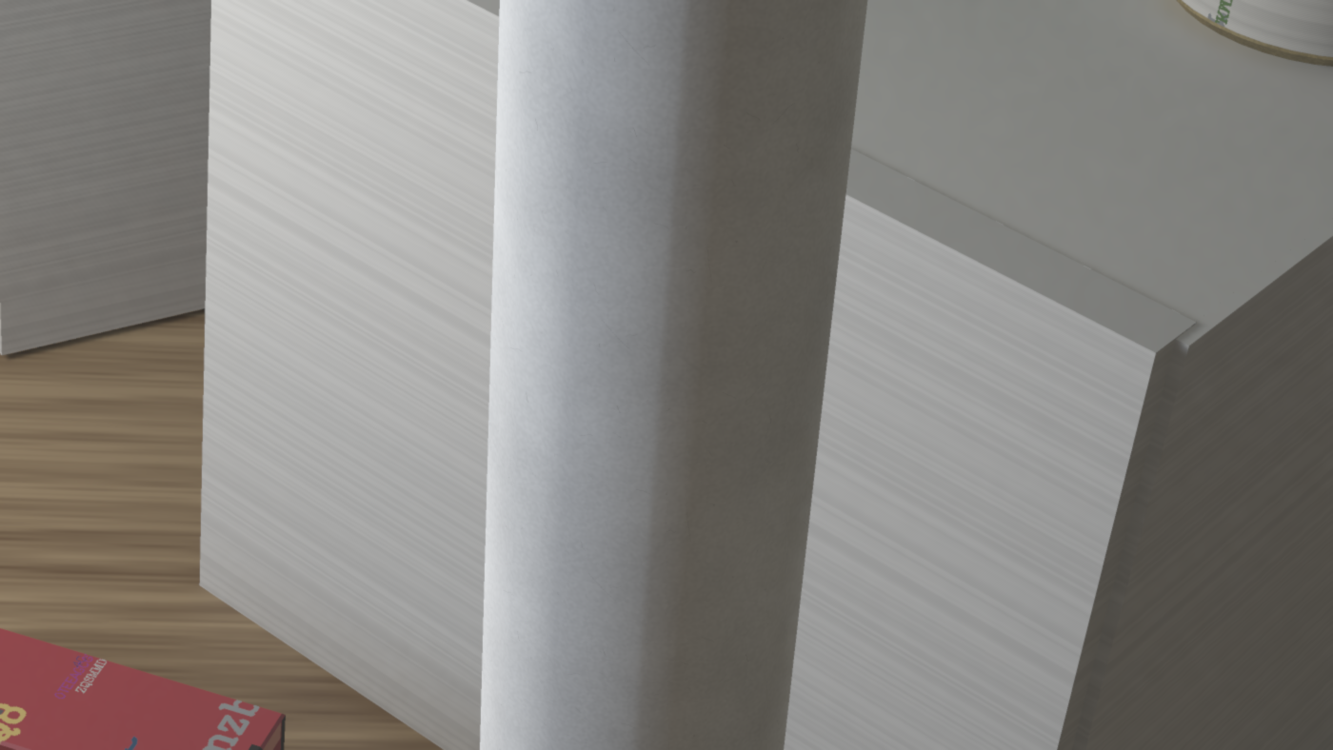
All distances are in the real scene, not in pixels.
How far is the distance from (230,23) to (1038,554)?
0.909 ft

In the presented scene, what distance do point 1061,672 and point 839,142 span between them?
29.9 cm

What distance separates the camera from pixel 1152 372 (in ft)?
2.202

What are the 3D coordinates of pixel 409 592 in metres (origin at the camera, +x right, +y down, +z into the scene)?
(-0.076, 0.064, 0.883)

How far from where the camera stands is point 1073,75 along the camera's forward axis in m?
0.767

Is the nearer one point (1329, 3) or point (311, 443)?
point (1329, 3)

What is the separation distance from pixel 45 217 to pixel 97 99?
0.047 m

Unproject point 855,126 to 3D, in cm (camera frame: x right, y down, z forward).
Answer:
(4.6, -6.1, 73.4)

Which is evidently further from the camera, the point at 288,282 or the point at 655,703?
the point at 288,282

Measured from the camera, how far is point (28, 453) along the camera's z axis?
39.30 inches

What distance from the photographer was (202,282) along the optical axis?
1064 mm

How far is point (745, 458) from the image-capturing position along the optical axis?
0.478 meters

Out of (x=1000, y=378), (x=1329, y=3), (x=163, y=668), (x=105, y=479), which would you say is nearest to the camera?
(x=1000, y=378)

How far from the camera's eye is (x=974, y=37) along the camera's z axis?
777 millimetres

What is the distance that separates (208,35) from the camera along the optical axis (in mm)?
1006

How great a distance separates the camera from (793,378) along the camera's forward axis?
18.69 inches

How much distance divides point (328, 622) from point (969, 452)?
273 millimetres

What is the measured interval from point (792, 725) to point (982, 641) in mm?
78

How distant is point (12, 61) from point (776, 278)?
56.8 centimetres

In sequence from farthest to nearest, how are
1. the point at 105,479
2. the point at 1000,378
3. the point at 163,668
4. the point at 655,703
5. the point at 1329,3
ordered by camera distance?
the point at 105,479, the point at 163,668, the point at 1329,3, the point at 1000,378, the point at 655,703

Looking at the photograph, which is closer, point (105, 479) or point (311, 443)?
point (311, 443)

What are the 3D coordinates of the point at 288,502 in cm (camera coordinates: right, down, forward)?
(-11.4, 3.8, 90.3)

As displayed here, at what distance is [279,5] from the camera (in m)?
0.812
